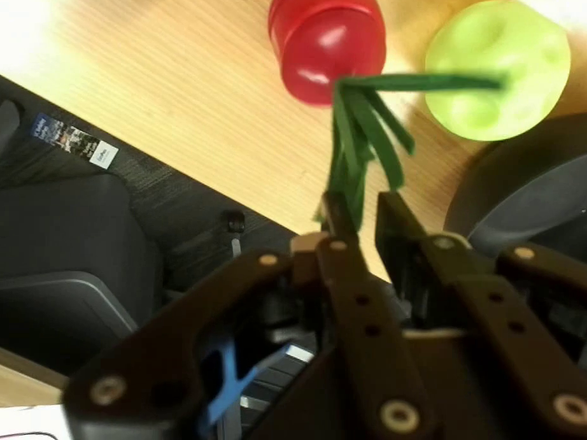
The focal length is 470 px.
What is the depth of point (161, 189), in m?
1.344
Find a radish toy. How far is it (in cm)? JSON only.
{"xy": [331, 51], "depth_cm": 18.9}
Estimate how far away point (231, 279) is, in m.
0.111
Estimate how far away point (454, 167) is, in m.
0.301
